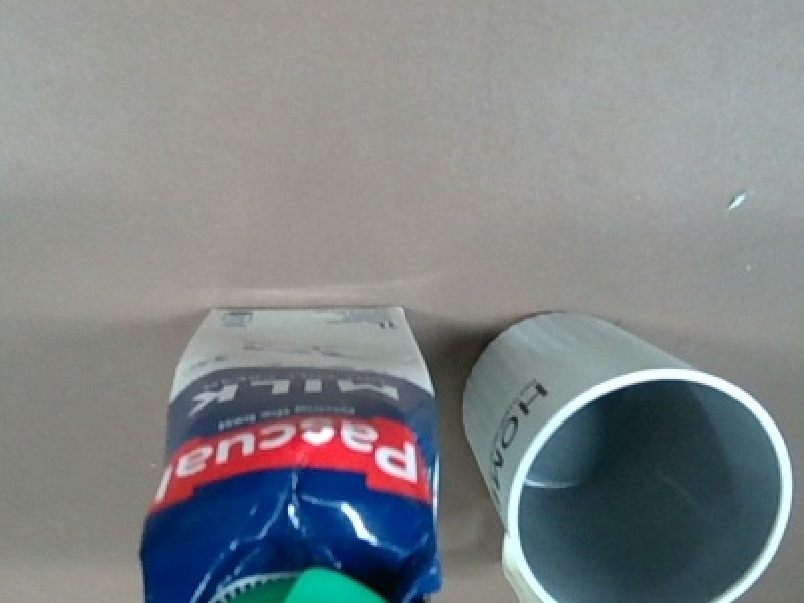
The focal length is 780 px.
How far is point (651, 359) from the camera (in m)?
0.223
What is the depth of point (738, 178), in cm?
29.4
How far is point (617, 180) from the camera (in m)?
0.293
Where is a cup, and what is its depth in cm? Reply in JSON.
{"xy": [629, 491], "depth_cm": 29.0}
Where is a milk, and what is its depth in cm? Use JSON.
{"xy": [295, 491], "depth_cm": 13.0}
